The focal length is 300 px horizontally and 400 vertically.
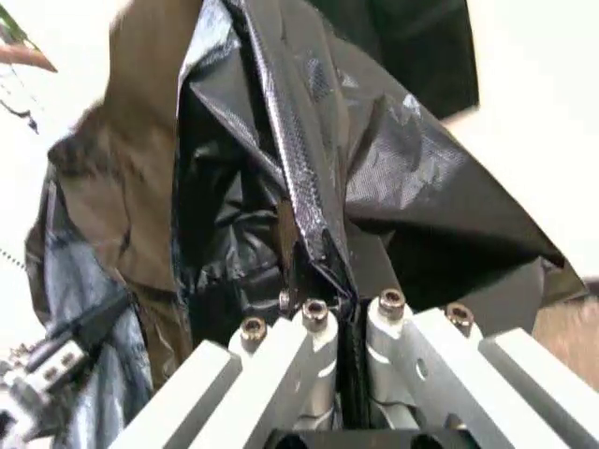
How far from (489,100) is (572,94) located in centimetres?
8.9

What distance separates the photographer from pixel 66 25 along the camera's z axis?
52.2 cm

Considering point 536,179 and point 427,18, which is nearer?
point 427,18

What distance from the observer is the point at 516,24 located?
34.6cm

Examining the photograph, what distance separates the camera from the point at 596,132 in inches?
15.33

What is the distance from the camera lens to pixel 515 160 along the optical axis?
445mm

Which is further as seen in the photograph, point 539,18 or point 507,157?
point 507,157

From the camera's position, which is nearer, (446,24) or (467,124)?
(446,24)

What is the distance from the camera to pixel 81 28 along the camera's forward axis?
1.705 feet

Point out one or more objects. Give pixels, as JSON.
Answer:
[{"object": "bag", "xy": [309, 187]}]

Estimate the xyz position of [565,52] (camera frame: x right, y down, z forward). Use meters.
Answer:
(0.313, -0.150, 0.349)

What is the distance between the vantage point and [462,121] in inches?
17.06

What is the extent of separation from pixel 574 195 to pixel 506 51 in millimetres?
221

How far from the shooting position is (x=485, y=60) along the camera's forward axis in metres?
0.38

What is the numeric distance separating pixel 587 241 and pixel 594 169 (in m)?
0.12

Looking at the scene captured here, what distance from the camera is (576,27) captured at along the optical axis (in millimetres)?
333

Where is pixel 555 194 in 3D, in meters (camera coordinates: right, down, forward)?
(0.396, -0.036, 0.457)

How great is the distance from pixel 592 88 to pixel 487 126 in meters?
0.11
